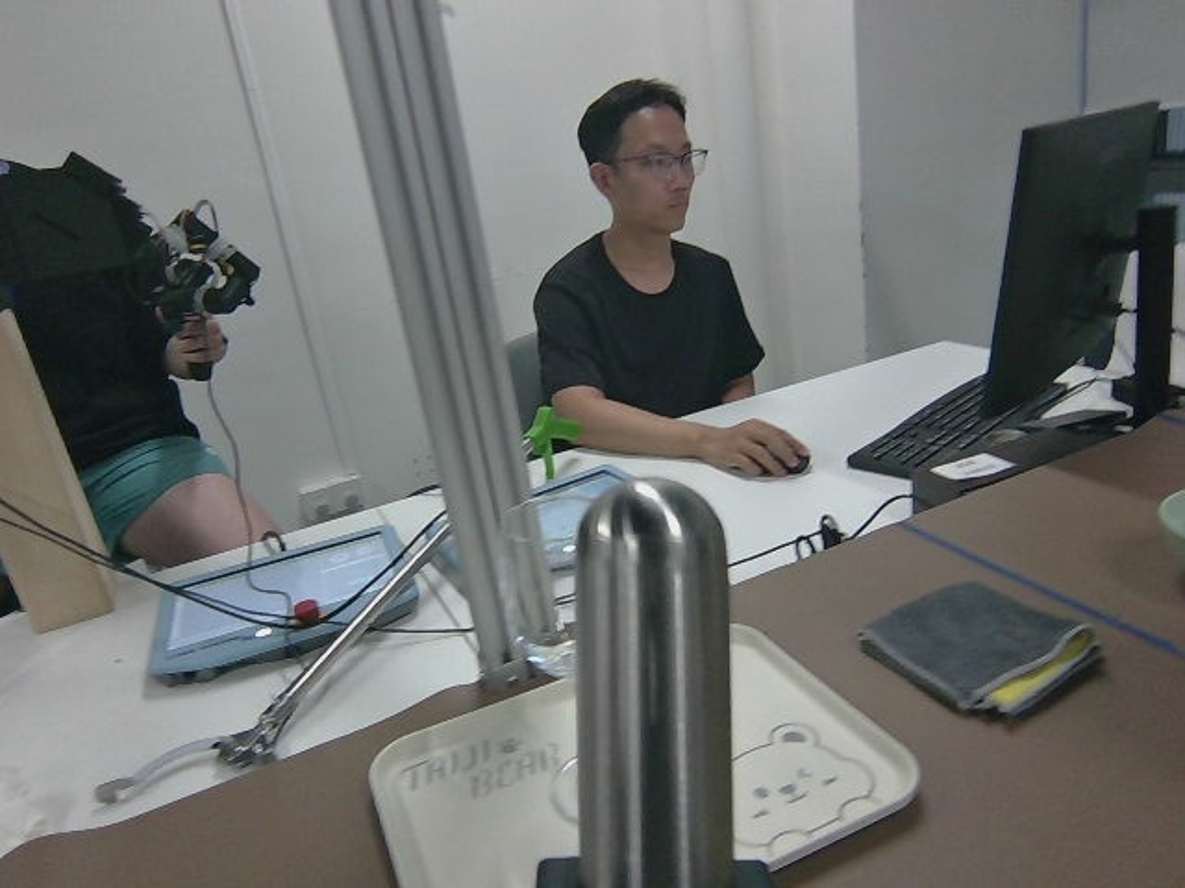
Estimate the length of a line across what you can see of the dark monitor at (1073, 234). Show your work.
Actual size ≈ 30.9 cm
Endpoints: (1052, 379), (1091, 116)
Apparent size = √((1091 - 1052)² + (379 - 116)²) = 266 px
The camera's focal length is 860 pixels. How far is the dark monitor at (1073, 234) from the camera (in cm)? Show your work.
Distance = focal length × actual size / apparent size = 860 × 30.9 / 266 = 99.9 cm
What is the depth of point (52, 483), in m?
1.080
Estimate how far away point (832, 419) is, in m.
1.441
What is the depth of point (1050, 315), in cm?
101.3
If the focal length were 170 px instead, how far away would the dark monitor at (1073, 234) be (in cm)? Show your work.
Distance = focal length × actual size / apparent size = 170 × 30.9 / 266 = 19.7 cm
